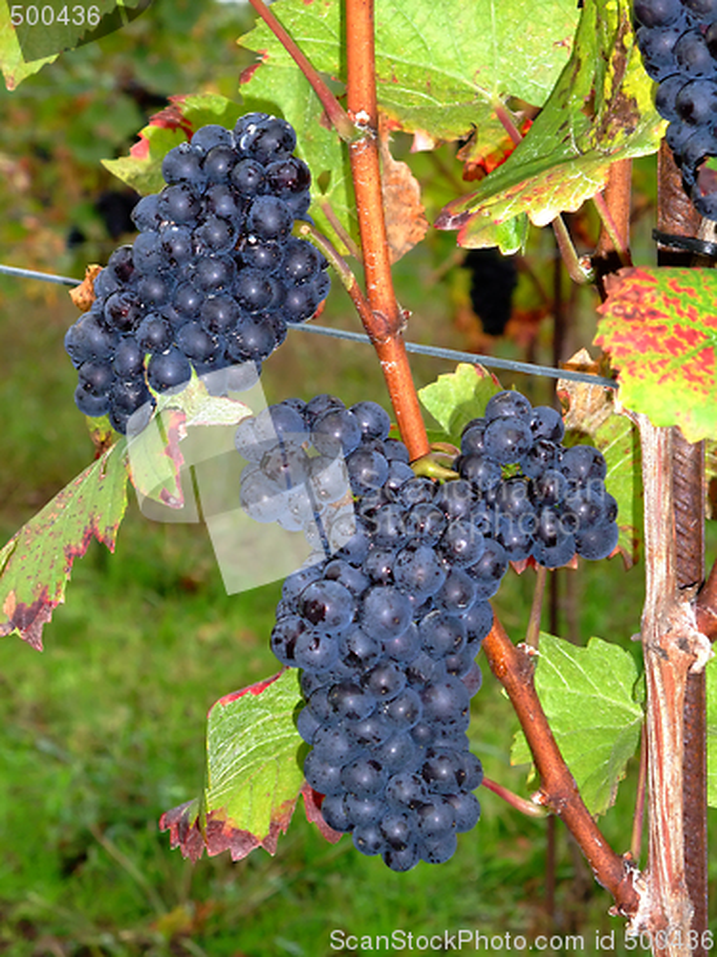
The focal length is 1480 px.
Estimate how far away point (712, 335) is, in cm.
37.3
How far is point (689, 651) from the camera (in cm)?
42.9
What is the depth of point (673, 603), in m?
0.430
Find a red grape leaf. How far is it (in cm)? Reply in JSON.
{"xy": [247, 776], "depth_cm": 47.4}
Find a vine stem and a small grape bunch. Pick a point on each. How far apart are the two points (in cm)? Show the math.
Vine stem: pixel (557, 768), depth ~ 44.7 cm
Small grape bunch: pixel (203, 270), depth ~ 42.0 cm
Offset in the image plane ~ 17.9 cm
Depth offset = 44.7 - 42.0 = 2.7 cm
Distance = sqrt(offset in the image plane**2 + depth offset**2) = sqrt(17.9**2 + 2.7**2) = 18.1 cm
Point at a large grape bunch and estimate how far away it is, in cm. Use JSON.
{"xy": [413, 601], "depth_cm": 41.7}
